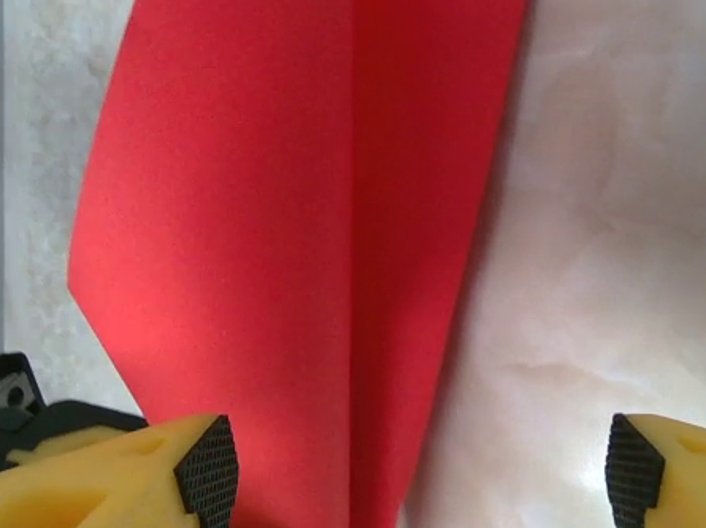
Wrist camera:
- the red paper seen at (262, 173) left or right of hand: left
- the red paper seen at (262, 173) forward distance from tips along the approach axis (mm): 35
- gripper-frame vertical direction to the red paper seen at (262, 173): up
